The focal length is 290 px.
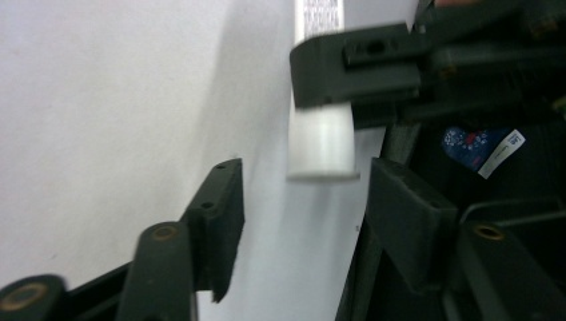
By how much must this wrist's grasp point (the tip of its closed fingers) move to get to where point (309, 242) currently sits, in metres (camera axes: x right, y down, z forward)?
(0.005, 0.037, 0.046)

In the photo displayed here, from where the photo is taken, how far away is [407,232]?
78mm

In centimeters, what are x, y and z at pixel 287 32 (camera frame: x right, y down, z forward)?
(0.3, -7.1, 16.0)

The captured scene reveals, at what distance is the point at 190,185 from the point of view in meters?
0.144

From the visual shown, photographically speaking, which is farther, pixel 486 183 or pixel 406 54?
pixel 486 183

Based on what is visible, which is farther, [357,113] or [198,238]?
[357,113]

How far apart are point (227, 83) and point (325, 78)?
0.071 meters

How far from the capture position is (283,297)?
0.155 m

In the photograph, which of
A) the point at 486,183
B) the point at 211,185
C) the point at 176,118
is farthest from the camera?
the point at 486,183

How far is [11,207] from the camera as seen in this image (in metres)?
0.125

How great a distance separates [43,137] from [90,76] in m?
0.034

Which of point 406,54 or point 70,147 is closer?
point 406,54

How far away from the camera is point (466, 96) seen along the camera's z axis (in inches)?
4.57

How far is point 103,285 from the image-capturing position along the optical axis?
0.062 metres

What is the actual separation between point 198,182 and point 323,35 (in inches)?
3.59

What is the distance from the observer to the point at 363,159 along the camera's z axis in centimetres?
17.0

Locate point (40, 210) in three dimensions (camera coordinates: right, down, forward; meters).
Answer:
(-0.108, 0.022, 0.128)

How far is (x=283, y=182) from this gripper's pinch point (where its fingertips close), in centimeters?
4.4

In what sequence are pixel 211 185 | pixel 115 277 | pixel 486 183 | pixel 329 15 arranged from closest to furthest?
pixel 115 277 → pixel 211 185 → pixel 329 15 → pixel 486 183

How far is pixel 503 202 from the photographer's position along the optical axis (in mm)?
228

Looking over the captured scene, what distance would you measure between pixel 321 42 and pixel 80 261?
14.0 centimetres

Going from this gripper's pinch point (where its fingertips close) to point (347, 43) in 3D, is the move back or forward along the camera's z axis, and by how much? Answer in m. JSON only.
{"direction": "back", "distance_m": 0.019}

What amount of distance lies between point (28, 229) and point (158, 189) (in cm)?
5.6

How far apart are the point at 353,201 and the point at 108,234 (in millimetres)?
126

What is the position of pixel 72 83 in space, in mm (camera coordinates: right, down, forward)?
(-97, -36, 133)

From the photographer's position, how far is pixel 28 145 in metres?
0.128

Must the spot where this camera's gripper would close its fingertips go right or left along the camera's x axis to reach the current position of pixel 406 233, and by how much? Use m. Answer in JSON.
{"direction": "right", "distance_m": 0.024}
